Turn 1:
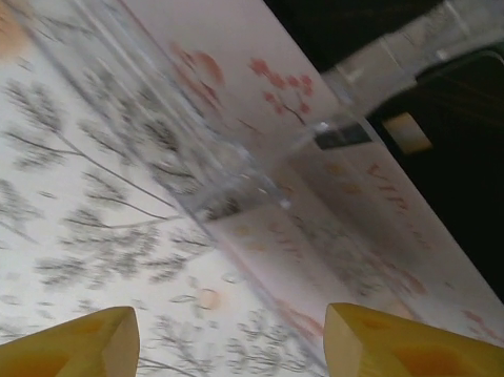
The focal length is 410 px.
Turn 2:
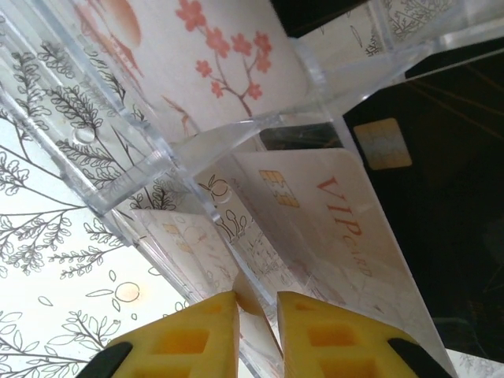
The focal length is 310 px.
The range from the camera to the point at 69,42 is 9 centimeters.
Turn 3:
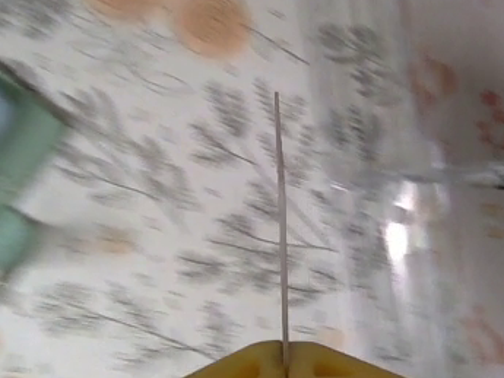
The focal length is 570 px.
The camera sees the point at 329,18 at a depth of 23 centimeters.
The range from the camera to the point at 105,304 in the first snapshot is 17 centimeters.
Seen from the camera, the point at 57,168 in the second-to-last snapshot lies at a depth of 10 centimeters.
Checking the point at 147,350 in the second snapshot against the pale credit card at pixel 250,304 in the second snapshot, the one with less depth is the point at 147,350 in the second snapshot.
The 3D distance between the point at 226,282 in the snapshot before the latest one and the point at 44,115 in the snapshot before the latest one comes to 8 centimeters.
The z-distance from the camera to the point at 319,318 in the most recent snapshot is 24 centimeters.
